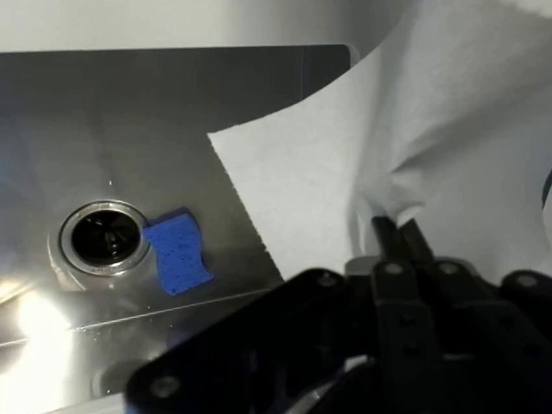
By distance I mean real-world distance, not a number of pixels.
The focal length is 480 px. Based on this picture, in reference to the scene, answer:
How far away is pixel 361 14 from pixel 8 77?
403 mm

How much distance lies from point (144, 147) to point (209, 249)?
187mm

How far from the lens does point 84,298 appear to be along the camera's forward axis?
709 mm

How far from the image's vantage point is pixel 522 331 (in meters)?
0.09

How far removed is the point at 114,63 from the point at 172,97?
79 millimetres

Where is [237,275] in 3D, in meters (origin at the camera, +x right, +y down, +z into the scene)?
(-0.061, 0.110, 0.771)

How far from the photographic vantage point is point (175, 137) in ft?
2.14

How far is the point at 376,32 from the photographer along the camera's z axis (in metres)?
0.49

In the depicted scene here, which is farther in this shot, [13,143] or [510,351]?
[13,143]

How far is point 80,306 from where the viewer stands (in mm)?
712

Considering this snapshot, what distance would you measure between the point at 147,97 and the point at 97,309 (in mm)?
324

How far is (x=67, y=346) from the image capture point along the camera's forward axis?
0.72 m

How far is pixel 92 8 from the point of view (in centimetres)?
40.1

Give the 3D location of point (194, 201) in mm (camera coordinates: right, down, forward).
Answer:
(-117, -9, 701)

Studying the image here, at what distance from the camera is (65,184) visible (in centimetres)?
63.5

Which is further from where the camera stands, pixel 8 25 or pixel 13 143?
pixel 13 143

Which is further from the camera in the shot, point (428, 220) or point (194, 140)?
point (194, 140)

